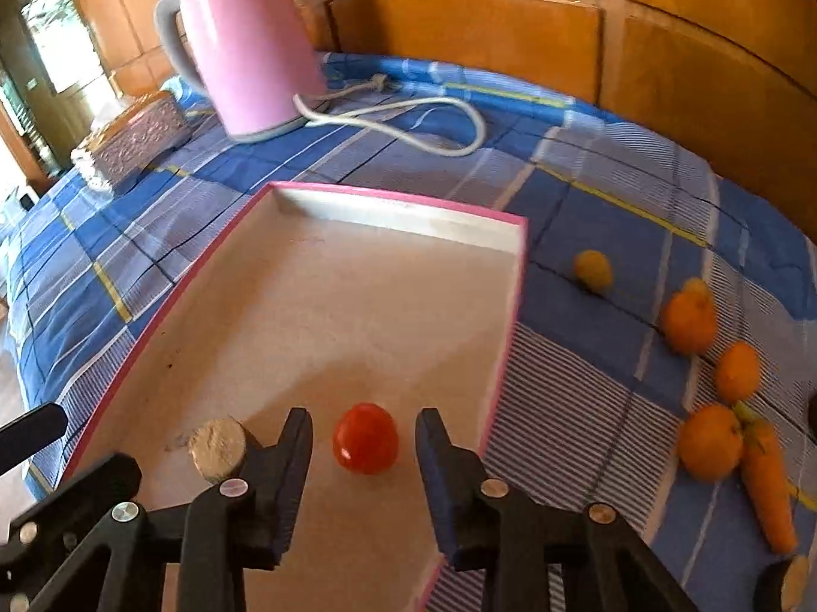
Identify the one closer to the camera: the tray or the red tomato.
[A] the red tomato
[B] the tray
-> A
What's the actual width across the red tomato?
[A] 28 millimetres
[B] 80 millimetres
[C] 17 millimetres
[D] 47 millimetres
-> A
Estimate the true distance between the red tomato located at x=365, y=432 and the tray located at x=332, y=297.
[A] 54 millimetres
[B] 97 millimetres
[C] 30 millimetres
-> B
